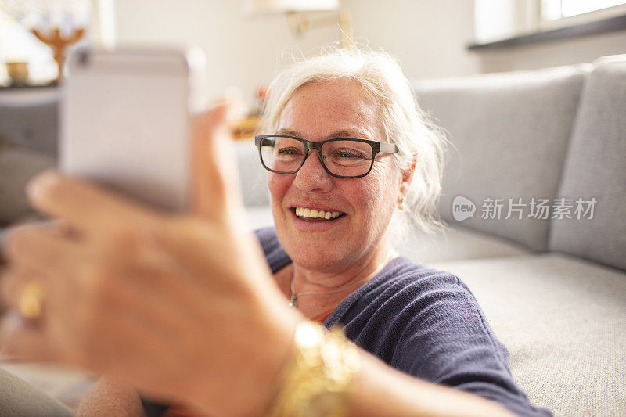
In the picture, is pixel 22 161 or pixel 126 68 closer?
pixel 126 68

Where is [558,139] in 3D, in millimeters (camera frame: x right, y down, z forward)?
(726, -204, 1629)

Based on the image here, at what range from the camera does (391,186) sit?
1070mm

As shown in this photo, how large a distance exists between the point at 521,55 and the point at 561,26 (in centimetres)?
20

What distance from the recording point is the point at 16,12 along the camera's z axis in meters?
4.03

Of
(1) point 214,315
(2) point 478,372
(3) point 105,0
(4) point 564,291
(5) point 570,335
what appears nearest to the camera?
(1) point 214,315

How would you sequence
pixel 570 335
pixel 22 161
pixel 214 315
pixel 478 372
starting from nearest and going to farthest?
1. pixel 214 315
2. pixel 478 372
3. pixel 570 335
4. pixel 22 161

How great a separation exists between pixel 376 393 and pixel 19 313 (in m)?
0.29

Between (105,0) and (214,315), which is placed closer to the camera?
(214,315)

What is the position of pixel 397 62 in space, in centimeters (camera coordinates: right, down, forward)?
(19, -33, 125)

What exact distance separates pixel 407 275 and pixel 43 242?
587 mm

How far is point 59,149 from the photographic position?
291cm

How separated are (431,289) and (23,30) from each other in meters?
4.32

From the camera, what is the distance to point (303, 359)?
0.45 m

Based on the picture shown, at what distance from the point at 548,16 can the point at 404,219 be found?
6.38ft

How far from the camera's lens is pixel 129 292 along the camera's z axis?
15.4 inches

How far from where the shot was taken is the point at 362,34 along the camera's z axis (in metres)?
3.61

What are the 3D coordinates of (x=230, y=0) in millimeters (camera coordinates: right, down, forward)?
(-630, -1587, 4199)

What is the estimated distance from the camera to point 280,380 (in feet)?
1.46

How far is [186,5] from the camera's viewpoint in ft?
13.6

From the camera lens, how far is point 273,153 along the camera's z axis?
1102mm

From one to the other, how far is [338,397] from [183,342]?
14cm

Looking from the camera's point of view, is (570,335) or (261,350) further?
(570,335)
